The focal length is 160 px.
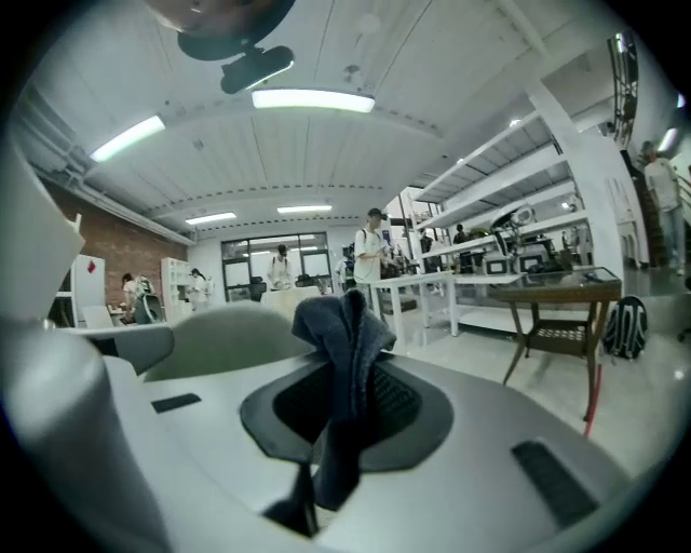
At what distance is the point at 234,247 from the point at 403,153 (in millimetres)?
4858

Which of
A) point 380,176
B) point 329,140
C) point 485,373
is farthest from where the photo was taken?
point 380,176

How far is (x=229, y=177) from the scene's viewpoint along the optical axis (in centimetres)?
234.8

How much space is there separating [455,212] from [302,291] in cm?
227.4

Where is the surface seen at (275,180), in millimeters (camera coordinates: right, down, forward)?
(-1473, -1826, 2821)

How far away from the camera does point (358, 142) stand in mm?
2167

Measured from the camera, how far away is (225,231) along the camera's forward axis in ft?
13.38

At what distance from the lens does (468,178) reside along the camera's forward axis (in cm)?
163.3

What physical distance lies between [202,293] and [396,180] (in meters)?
5.48

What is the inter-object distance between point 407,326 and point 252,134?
3.61 metres

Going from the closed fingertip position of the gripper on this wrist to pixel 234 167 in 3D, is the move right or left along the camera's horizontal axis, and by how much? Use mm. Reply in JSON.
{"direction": "left", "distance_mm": 1965}

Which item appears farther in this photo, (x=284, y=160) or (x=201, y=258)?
(x=201, y=258)

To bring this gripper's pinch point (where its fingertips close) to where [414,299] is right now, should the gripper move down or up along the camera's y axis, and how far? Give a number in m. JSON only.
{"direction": "down", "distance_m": 0.552}

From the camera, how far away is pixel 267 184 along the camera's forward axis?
2.87 metres

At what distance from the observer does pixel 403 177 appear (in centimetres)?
320.5

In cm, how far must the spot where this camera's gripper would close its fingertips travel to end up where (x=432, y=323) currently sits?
258.8

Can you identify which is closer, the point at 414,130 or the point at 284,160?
the point at 414,130

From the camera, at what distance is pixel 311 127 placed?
5.835ft

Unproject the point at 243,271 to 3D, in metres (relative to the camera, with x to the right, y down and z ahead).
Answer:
(-3.105, -0.039, 4.253)

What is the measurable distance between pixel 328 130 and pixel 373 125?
0.64m

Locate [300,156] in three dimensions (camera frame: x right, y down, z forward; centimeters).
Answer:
(-82.2, -194.2, 231.0)

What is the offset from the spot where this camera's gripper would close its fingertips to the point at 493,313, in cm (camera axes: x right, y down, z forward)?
(169.2, 42.6, 141.3)

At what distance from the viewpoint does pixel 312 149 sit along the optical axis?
2.21 meters

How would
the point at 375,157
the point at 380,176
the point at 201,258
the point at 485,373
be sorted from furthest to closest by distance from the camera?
the point at 201,258
the point at 380,176
the point at 375,157
the point at 485,373

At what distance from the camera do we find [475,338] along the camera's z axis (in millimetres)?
1438

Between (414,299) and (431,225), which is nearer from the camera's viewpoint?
(431,225)

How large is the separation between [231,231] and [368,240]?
14.327 feet
